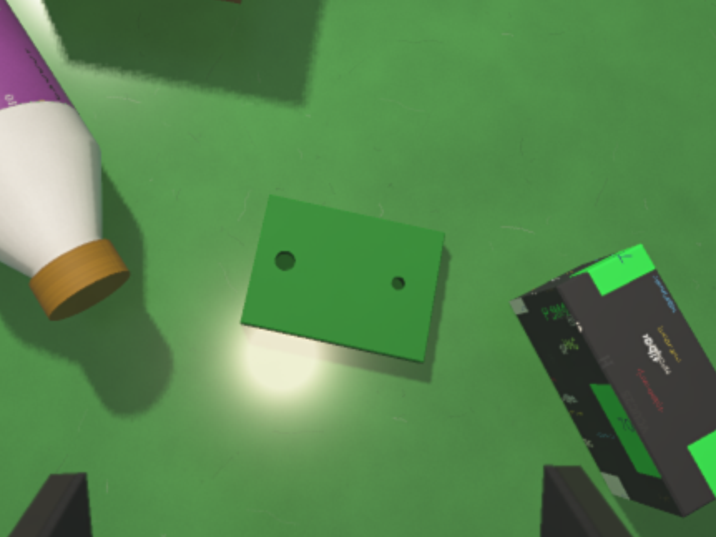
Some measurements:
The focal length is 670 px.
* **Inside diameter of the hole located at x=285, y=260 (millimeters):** 8
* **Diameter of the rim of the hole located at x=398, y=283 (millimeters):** 5
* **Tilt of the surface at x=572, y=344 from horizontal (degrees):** 90
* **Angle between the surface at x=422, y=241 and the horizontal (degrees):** 0
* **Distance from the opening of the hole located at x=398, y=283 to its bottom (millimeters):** 6
